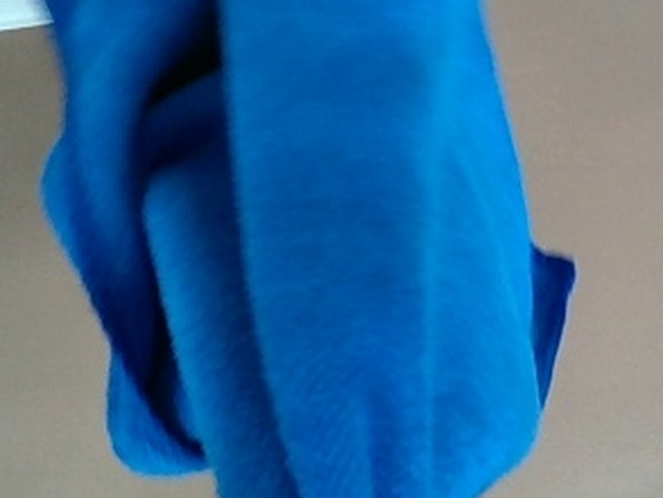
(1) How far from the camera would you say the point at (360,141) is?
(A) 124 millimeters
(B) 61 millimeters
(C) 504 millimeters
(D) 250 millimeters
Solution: A
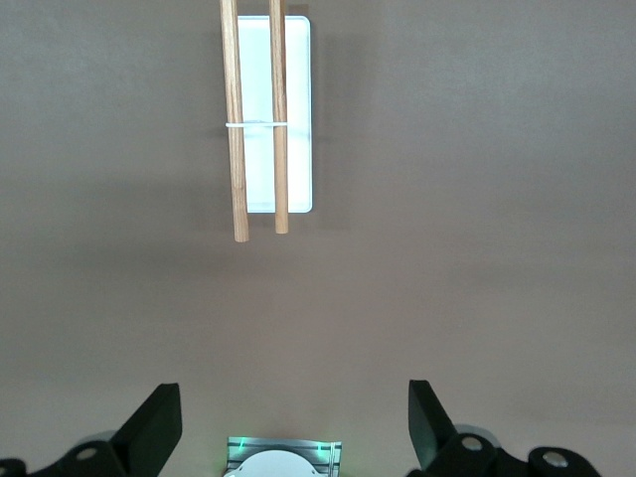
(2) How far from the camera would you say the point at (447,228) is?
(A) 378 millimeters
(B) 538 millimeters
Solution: B
